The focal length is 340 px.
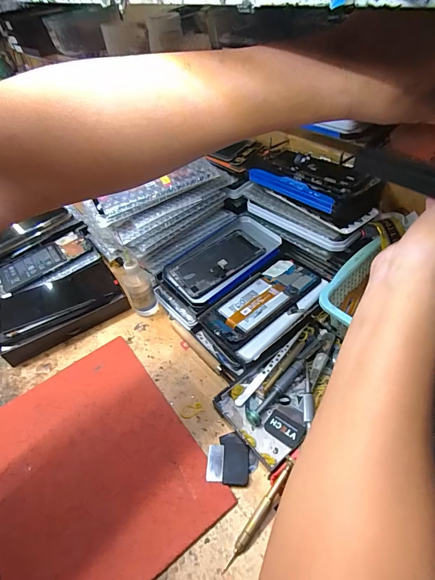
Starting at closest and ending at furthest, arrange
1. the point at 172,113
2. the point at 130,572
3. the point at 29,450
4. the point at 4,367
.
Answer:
the point at 172,113 → the point at 130,572 → the point at 29,450 → the point at 4,367

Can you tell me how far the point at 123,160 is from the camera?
23.3 centimetres

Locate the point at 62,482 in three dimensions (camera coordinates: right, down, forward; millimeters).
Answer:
(-158, 197, 346)

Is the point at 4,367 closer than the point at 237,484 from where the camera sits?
No

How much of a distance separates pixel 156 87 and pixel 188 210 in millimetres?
281

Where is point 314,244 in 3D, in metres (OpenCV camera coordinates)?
(0.138, -0.065, 0.481)

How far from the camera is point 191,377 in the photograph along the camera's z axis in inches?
16.66

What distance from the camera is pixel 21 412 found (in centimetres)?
40.0

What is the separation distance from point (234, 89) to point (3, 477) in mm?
422

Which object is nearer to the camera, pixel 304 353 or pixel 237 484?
pixel 237 484

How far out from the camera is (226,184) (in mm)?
519

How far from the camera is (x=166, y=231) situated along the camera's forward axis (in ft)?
1.59

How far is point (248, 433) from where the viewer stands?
367 millimetres

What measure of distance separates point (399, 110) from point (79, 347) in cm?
44.6

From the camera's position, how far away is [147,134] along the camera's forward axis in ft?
0.74

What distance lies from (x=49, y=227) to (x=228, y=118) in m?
0.47

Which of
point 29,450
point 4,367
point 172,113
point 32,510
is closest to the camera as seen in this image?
point 172,113

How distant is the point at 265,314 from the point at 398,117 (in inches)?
9.87

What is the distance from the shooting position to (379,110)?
24.5cm

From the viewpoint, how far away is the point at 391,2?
0.13 metres

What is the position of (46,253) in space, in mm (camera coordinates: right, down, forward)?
(-284, -61, 560)

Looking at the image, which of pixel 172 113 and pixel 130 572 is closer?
pixel 172 113

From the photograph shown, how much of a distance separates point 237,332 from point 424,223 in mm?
245
